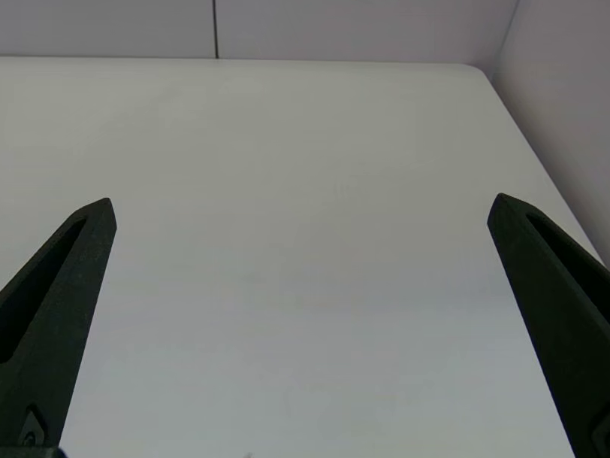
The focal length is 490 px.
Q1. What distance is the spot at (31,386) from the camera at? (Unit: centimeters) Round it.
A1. 7 centimeters

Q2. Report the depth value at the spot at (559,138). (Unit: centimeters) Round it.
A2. 52 centimeters

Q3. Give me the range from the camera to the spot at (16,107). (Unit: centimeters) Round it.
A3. 56 centimeters

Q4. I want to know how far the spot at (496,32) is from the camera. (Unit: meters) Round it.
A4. 0.66 meters

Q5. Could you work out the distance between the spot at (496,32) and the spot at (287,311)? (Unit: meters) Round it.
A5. 0.50 meters

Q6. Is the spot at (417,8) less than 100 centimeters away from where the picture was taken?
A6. yes

